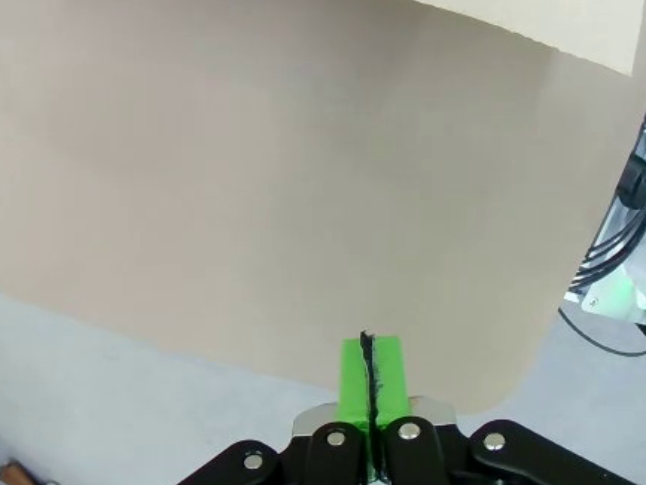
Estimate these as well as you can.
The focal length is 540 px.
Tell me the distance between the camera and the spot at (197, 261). 44.2 cm
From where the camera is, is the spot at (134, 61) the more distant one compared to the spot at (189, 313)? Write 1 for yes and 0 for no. 0
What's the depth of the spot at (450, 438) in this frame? 10.9 cm
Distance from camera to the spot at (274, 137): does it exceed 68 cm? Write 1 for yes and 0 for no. 0
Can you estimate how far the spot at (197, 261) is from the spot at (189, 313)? 5.6 cm
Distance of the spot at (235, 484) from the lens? 9.7 cm
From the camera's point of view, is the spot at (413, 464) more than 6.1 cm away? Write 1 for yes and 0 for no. 1
